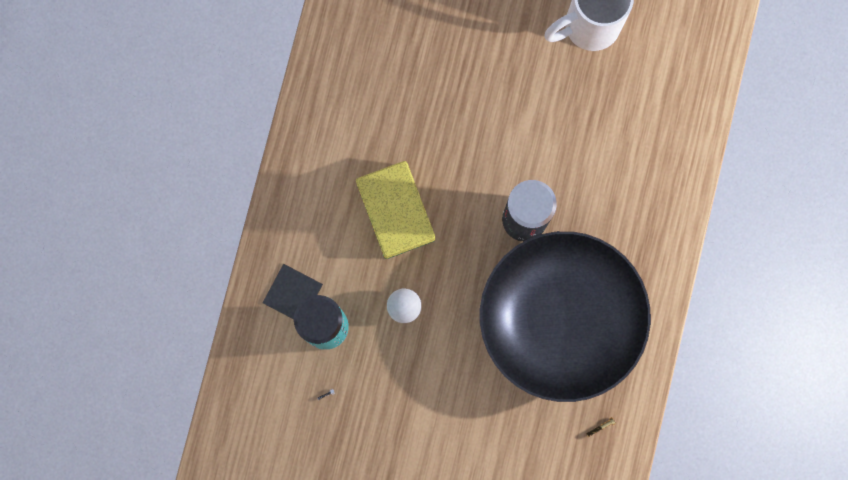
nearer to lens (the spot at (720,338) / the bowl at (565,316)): bowl at (565,316)
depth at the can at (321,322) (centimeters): 163
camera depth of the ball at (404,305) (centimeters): 172
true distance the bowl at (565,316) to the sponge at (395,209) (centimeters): 23
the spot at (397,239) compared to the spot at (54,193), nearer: spot at (397,239)
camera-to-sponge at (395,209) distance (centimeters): 174
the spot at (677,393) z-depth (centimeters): 263
